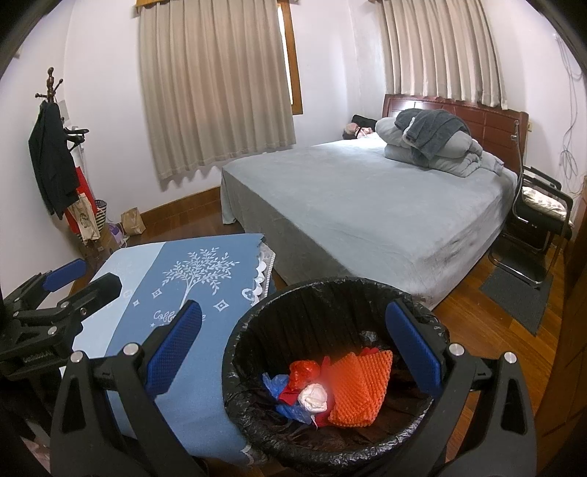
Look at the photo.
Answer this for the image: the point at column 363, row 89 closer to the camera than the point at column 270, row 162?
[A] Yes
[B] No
B
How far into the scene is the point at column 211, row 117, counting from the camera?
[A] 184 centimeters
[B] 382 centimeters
A
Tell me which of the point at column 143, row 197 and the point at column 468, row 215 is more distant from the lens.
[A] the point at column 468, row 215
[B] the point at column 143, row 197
B
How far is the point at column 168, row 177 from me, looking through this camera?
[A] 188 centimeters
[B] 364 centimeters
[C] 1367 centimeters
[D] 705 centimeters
A
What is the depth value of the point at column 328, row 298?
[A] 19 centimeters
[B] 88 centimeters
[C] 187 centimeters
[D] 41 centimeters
D
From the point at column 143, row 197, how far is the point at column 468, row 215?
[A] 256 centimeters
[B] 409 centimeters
A
